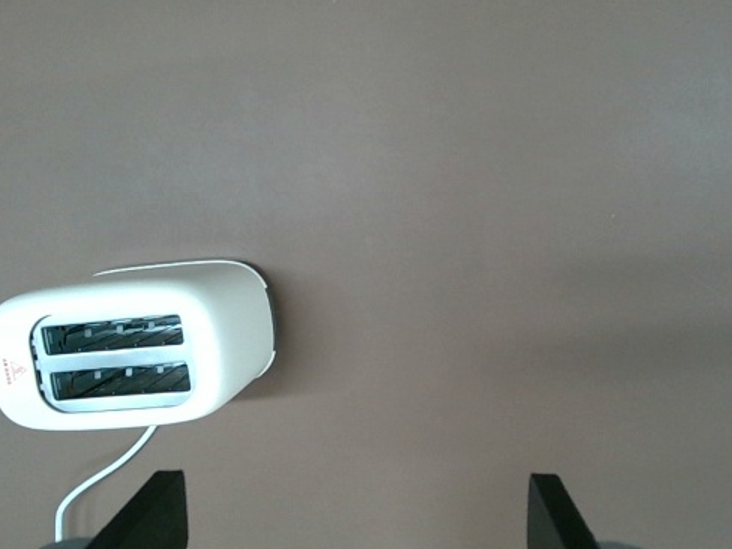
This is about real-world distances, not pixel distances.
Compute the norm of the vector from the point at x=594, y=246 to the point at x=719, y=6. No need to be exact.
about 26 cm

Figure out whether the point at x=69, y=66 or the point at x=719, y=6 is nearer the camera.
the point at x=719, y=6

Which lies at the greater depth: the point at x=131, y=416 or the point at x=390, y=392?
the point at x=390, y=392

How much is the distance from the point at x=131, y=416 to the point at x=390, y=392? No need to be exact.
about 27 cm

